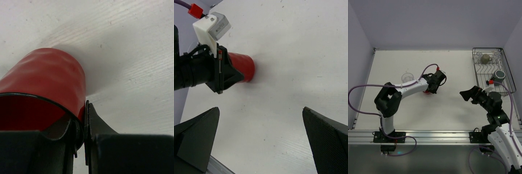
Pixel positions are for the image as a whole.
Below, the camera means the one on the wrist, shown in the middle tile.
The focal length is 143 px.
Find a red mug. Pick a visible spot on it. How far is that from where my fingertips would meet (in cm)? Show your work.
Where the fingertips would meet: pixel (260, 106), depth ≈ 14.9 cm
Red mug: pixel (242, 67), depth ≈ 38.6 cm
Forward = object depth − fingertip depth = 38.6 − 14.9 = 23.7 cm
Right of the fingertips ≈ -5.0 cm
Down from the fingertips ≈ -7.7 cm
Total distance = √(forward² + right² + down²) = √(23.7² + (-5.0)² + (-7.7)²) = 25.4 cm
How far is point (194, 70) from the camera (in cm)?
25.6
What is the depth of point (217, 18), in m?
0.237
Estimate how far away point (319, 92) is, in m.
0.282
